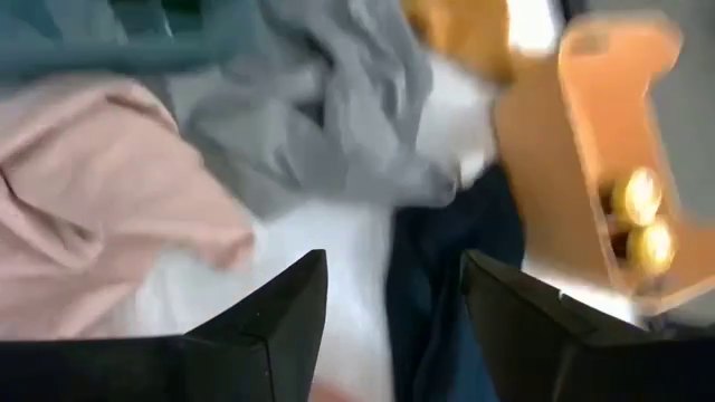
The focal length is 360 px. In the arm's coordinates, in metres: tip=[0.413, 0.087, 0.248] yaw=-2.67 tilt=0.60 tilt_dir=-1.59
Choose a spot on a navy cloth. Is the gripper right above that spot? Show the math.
Navy cloth: at (440, 373)
Going straight down, the gripper lands at: (293, 262)
Offset right in the image: about 0.137 m
Offset up in the image: about -0.104 m
Image right, in the arm's axes = (cos(yaw), sin(yaw)) = (cos(-2.67), sin(-2.67)) = (-0.891, -0.454)
Image up, in the arm's axes = (-sin(yaw), cos(yaw)) = (0.454, -0.891)
Move = offset right * image right + offset up * image up = 0.137 * (-0.891, -0.454) + (-0.104) * (0.454, -0.891) = (-0.169, 0.030) m
Target = tip + move = (0.413, 0.087) + (-0.169, 0.030) = (0.244, 0.117) m
Distance to move = sqrt((-0.169)^2 + 0.030^2) = 0.172 m
Lined up (within 0.02 m)? 0.172 >= 0.02, so no
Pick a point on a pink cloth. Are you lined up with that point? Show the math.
Pink cloth: at (113, 195)
Going straight down, the gripper lands at: (293, 262)
Offset right in the image: about -0.136 m
Offset up in the image: about 0.047 m
Image right, in the arm's axes = (cos(yaw), sin(yaw)) = (cos(-2.67), sin(-2.67)) = (-0.891, -0.454)
Image up, in the arm's axes = (-sin(yaw), cos(yaw)) = (0.454, -0.891)
Move = offset right * image right + offset up * image up = -0.136 * (-0.891, -0.454) + 0.047 * (0.454, -0.891) = (0.143, 0.020) m
Target = tip + move = (0.413, 0.087) + (0.143, 0.020) = (0.556, 0.107) m
Distance to move = sqrt(0.143^2 + 0.020^2) = 0.144 m
Lined up (within 0.02 m)? 0.144 >= 0.02, so no
